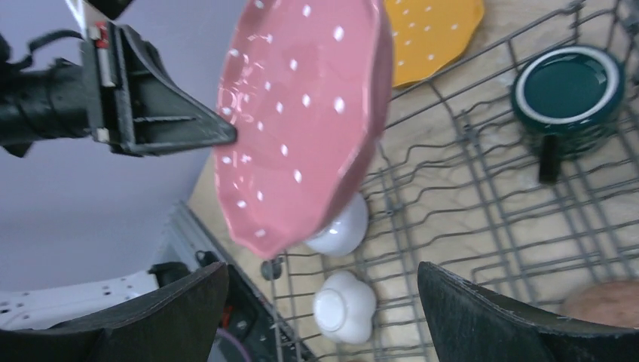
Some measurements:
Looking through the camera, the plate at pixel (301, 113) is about 0.199 meters away.
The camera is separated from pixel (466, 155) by 0.409 meters.
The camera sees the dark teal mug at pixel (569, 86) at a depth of 0.275 meters.
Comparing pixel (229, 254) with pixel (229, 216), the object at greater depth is pixel (229, 254).
